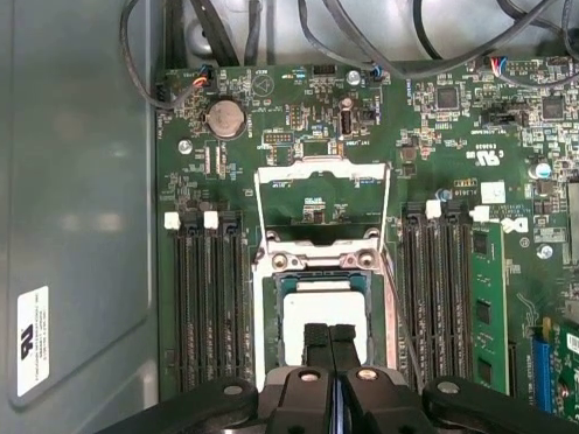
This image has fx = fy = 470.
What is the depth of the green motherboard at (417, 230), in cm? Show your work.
Real size ~ 16.2 cm
Edge pixels: (417, 82), (417, 382)
Size in pixels = 382 - 82 = 300 px
Distance from the camera = focal length * real size / size in pixels = 470 * 16.2 / 300 = 25.4 cm
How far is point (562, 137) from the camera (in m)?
0.254
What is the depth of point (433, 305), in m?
0.247
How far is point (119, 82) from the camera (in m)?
0.219
